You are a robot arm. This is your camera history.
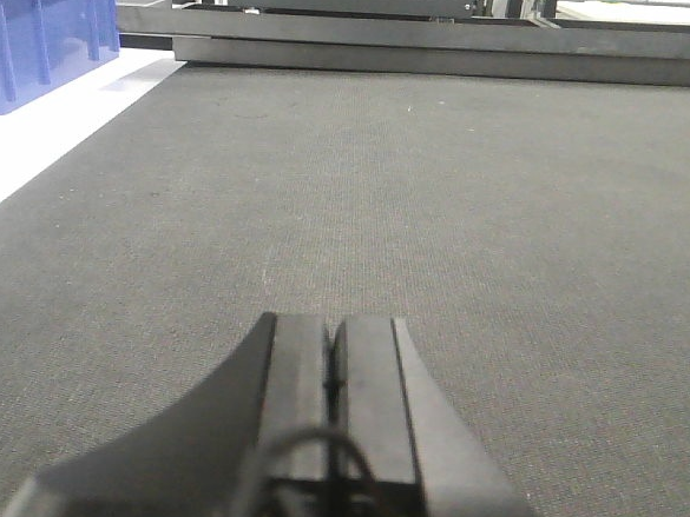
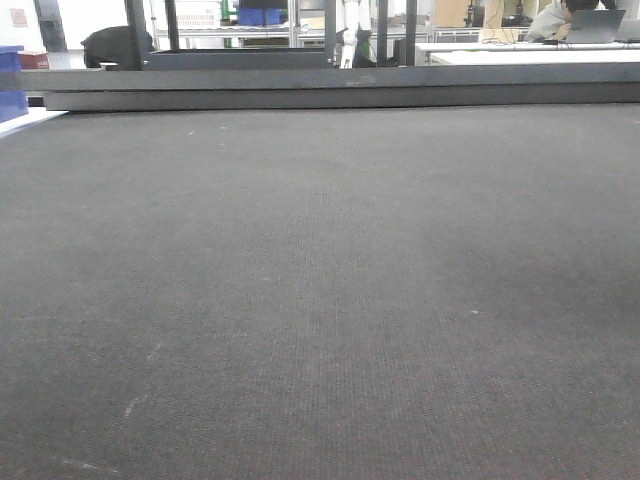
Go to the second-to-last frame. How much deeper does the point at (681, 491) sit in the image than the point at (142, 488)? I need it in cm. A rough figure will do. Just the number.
20

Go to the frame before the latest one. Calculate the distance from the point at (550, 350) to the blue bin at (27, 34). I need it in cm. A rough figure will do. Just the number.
82

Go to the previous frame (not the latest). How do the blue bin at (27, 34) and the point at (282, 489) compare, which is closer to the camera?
point at (282, 489)

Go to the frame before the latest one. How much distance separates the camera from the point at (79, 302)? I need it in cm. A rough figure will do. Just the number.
36

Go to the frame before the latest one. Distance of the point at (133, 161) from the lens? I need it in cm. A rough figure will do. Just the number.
58

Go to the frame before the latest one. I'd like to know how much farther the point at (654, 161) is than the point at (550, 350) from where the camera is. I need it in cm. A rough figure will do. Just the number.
31

